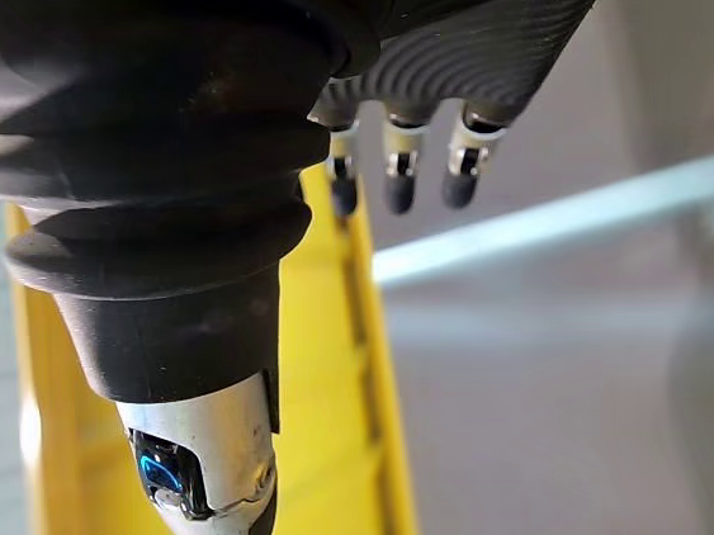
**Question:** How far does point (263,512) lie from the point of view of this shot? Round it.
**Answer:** 4 in.

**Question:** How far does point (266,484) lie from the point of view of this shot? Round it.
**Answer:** 4 in.

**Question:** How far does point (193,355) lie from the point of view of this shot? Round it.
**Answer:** 3 in.

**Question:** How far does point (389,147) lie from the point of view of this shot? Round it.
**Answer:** 7 in.

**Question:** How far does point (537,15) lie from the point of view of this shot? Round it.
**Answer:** 3 in.

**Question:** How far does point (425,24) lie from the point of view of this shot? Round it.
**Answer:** 3 in.

